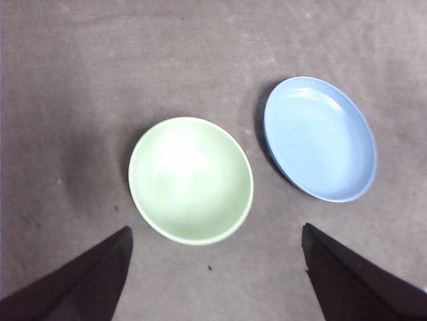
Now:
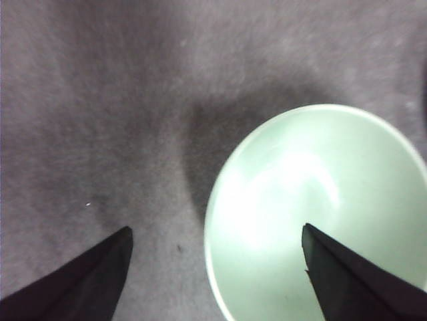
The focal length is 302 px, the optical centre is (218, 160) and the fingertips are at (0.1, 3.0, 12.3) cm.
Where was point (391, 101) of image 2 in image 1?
[237, 129]
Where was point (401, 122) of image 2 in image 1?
[244, 140]
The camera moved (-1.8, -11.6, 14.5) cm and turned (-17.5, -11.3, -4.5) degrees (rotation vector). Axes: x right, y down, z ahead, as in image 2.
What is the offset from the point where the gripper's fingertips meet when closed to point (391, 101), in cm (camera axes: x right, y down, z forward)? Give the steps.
Match in image 1: (237, 129)
Lens distortion: small
With the camera's turn undone = (237, 129) rotated by (17.5, 11.3, 4.5) degrees = (310, 31)
Parallax in x = 310 - 391 = -81 px
Pixels from centre = 310 - 218 = 92 px
Depth = (focal length * move right - pixels from centre * move ahead) / parallax = (302 * (-1.8) - 92 * 14.5) / (-81) = (-543.6 - 1334) / (-81) = -1877.6 / (-81) = 23.2 cm
Right of the camera = (x - centre x) * depth / focal length = (391 - 218) * 23.2 / 302 = 13.3 cm
Down from the camera = (y - centre y) * depth / focal length = (101 - 160) * 23.2 / 302 = -4.5 cm
Offset = (right, down, depth) - fingertips = (13.3, -4.5, 23.2) - (0.1, 3.0, 12.3) = (13.2, -7.5, 10.9) cm
Between the fingers? no
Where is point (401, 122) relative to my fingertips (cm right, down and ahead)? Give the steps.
Match in image 1: (244, 140)
Lens distortion: small
With the camera's turn undone = (244, 140) rotated by (17.5, 11.3, 4.5) degrees = (316, 44)
Parallax in x = 316 - 401 = -85 px
Pixels from centre = 316 - 218 = 98 px
Depth = (focal length * move right - pixels from centre * move ahead) / parallax = (302 * (-1.8) - 98 * 14.5) / (-85) = (-543.6 - 1421) / (-85) = -1964.6 / (-85) = 23.1 cm
Right of the camera = (x - centre x) * depth / focal length = (401 - 218) * 23.1 / 302 = 14.0 cm
Down from the camera = (y - centre y) * depth / focal length = (122 - 160) * 23.1 / 302 = -2.9 cm
Offset = (right, down, depth) - fingertips = (14.0, -2.9, 23.1) - (0.1, 3.0, 12.3) = (13.9, -5.9, 10.8) cm
Between the fingers? no
